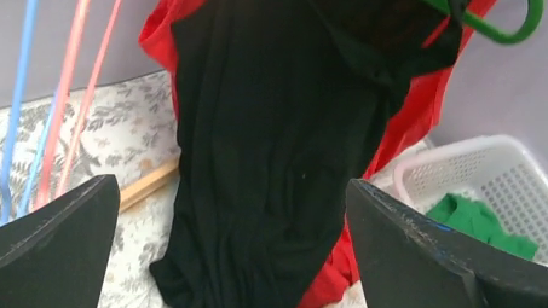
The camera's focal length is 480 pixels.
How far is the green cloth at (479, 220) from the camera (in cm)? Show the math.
Physical size: about 15.5 cm
Edges: (438, 202), (538, 247)
Size in the image = sqrt((538 - 438)^2 + (247 - 202)^2) = 110 px
Distance from the camera = focal length * physical size / size in the image = 480 * 15.5 / 110 = 67.6 cm
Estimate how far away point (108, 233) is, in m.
0.139
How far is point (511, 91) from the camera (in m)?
0.715
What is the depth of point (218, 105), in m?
0.538
